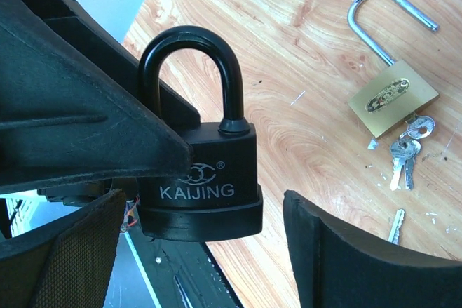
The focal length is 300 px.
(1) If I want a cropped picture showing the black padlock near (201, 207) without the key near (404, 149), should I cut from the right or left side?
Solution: right
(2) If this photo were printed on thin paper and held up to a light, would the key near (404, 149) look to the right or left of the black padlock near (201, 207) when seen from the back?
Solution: left
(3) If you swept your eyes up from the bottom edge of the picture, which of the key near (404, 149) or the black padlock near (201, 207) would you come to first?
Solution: the black padlock
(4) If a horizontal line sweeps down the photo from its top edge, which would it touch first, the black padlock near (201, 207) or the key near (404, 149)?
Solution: the key
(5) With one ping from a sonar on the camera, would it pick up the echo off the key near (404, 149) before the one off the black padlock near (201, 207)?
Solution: no
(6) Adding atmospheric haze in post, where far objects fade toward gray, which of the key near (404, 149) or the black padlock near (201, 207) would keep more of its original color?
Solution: the black padlock
